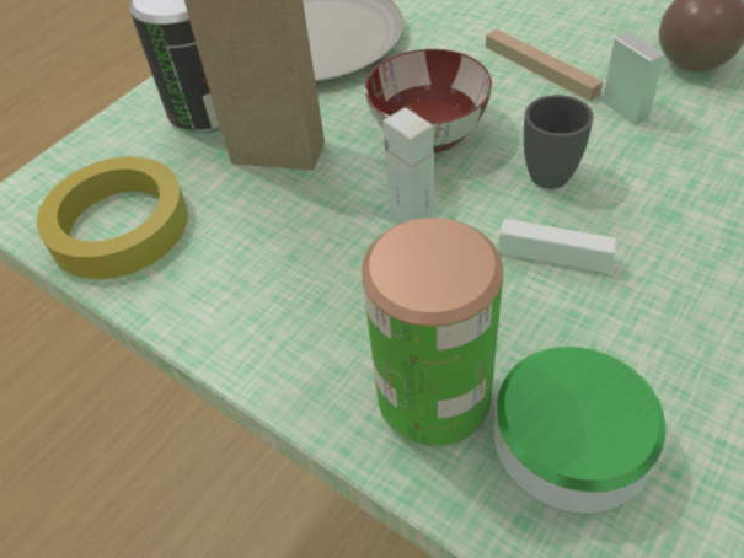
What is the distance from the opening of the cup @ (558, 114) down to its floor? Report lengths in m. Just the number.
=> 0.054
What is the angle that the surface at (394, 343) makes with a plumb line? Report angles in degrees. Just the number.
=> 0
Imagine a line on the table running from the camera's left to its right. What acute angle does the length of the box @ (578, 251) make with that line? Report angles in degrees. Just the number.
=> 18
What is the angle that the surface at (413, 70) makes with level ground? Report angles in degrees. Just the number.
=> 71
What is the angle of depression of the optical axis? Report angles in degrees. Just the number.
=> 50
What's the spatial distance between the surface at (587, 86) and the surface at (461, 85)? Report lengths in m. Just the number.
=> 0.102
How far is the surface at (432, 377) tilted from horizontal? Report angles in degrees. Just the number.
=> 90
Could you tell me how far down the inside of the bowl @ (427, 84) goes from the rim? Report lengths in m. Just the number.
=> 0.039
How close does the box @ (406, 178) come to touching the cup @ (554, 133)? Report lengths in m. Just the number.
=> 0.075
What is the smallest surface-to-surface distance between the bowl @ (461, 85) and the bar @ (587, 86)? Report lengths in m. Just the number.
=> 0.075
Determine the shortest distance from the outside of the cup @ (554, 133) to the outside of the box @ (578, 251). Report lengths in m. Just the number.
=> 0.051
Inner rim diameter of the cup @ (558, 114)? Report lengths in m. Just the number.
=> 0.041
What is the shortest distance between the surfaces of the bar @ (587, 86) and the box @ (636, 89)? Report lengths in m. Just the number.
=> 0.007
